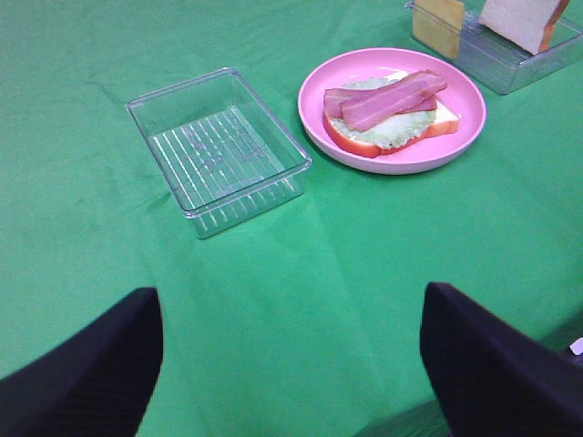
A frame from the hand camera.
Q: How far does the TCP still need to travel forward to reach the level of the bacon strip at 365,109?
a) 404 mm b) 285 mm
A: a
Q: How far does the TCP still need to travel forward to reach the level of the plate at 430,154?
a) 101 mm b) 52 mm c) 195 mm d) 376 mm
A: d
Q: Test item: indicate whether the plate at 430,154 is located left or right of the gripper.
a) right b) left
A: a
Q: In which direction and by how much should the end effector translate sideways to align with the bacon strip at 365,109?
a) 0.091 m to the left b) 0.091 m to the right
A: b
